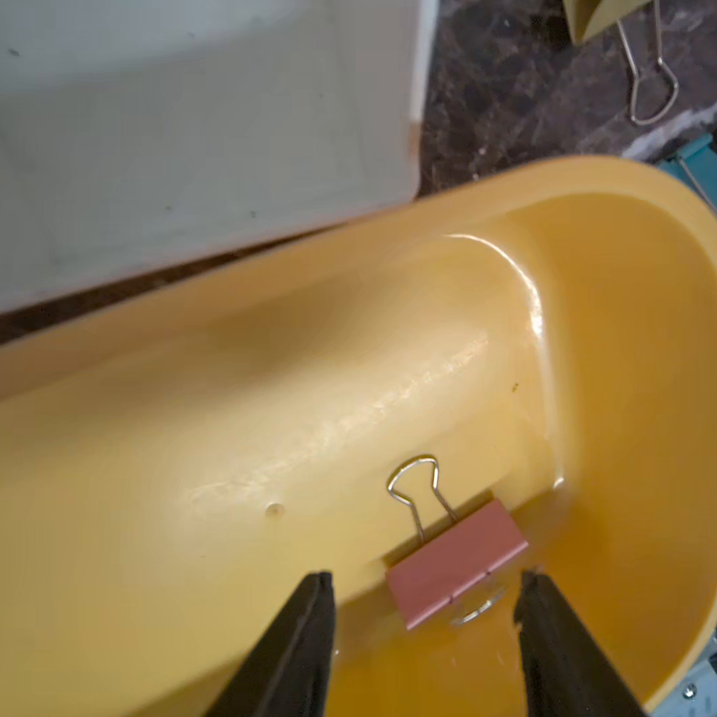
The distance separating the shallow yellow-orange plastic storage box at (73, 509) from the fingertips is 10.1 cm.
